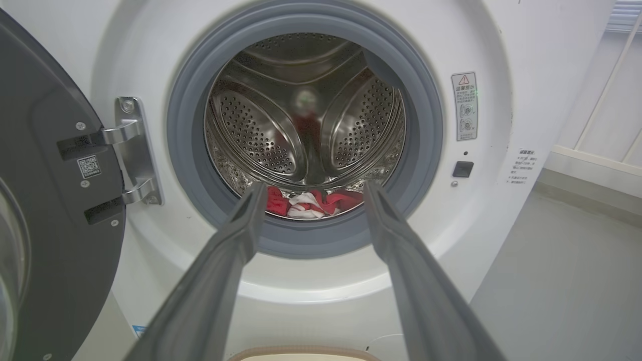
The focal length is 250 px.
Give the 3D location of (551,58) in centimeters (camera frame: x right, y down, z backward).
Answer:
(24.3, -12.0, -24.4)

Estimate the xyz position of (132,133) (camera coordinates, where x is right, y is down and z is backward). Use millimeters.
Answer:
(-211, -46, -275)

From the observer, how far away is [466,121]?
0.293 m

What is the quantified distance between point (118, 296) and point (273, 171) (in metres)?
0.451

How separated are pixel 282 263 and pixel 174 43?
32.5cm

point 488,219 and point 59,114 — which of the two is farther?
point 488,219

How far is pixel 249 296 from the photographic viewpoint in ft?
1.300

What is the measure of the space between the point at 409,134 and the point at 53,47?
407mm

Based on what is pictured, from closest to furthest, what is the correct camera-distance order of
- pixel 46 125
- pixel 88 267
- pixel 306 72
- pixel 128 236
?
pixel 46 125 → pixel 88 267 → pixel 128 236 → pixel 306 72

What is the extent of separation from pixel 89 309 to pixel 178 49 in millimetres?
309

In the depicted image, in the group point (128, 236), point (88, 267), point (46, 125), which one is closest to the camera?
point (46, 125)

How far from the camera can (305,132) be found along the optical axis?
0.692m

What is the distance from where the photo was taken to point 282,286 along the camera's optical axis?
0.411 metres

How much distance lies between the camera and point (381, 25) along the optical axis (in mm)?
243

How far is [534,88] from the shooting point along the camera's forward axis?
0.258 metres

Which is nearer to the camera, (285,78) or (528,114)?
(528,114)

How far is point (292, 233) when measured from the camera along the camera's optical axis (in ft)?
1.335

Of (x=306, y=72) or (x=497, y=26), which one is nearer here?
(x=497, y=26)

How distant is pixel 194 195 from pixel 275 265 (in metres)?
0.166

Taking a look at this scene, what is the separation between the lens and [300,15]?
0.239 meters

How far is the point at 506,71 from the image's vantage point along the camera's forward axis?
252 mm

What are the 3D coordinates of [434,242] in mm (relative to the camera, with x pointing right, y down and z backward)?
(175, 105, -372)

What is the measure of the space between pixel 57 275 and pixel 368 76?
25.67 inches
